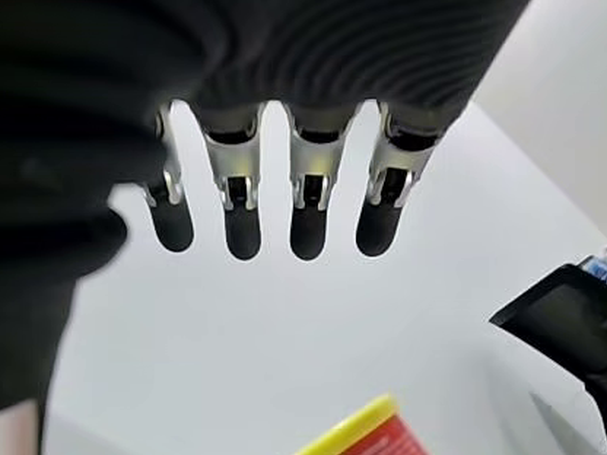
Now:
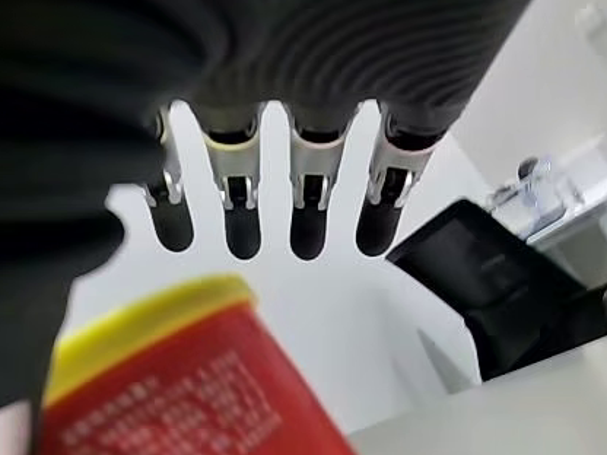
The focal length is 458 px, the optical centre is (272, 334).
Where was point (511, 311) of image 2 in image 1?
out of view
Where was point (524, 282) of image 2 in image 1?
out of view
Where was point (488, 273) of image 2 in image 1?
out of view
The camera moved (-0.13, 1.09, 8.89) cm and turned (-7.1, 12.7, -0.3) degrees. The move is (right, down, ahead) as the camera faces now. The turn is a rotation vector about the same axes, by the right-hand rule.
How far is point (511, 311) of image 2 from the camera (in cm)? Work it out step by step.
Match in image 1: out of view, so can't triangulate
Depth ≈ 114.1 cm
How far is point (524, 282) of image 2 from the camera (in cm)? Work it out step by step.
Match in image 1: out of view, so can't triangulate
Depth ≈ 104.1 cm
